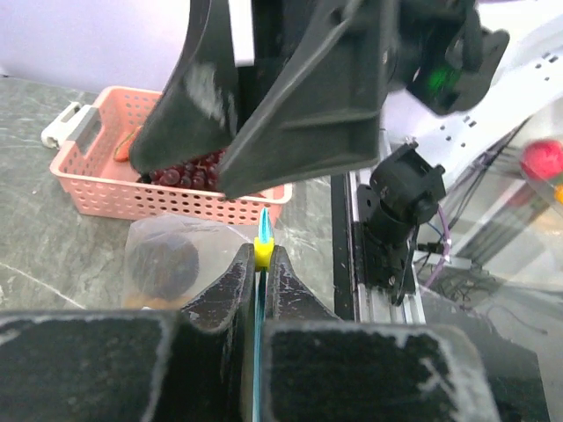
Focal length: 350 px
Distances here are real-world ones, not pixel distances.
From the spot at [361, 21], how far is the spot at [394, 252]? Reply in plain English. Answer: approx 403 mm
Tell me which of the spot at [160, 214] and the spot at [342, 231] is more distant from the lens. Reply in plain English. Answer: It's the spot at [342, 231].
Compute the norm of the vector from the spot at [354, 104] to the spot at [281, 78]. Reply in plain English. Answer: Somewhere around 42 mm.
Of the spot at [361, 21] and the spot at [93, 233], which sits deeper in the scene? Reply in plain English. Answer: Looks like the spot at [93, 233].
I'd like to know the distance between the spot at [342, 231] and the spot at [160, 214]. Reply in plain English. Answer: About 269 mm, straight-line.
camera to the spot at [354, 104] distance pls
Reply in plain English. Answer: About 158 mm from the camera.
